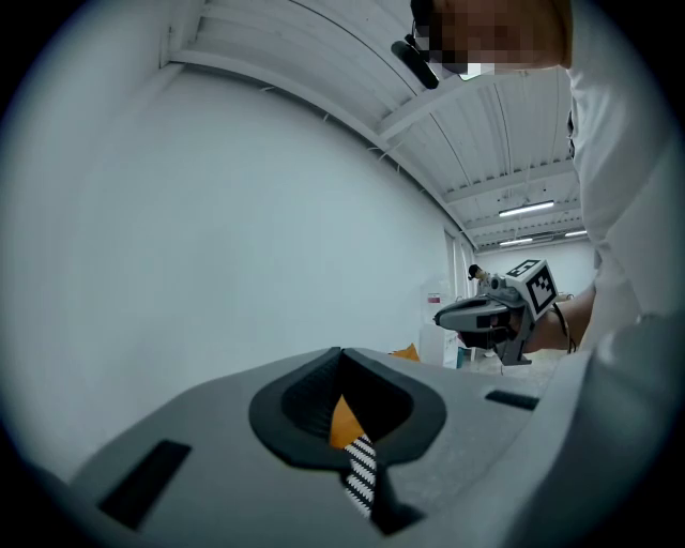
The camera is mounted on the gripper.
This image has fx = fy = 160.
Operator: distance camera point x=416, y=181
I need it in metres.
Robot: Depth: 2.383 metres.
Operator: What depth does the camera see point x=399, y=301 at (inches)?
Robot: About 62.1 inches.
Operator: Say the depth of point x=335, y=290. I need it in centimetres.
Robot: Roughly 107.9 centimetres from the viewpoint.
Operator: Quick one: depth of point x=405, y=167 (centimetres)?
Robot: Approximately 187.1 centimetres.
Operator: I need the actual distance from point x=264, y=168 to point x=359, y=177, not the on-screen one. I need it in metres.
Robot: approx 0.887 metres
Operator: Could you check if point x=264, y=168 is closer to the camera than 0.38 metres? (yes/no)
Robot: No
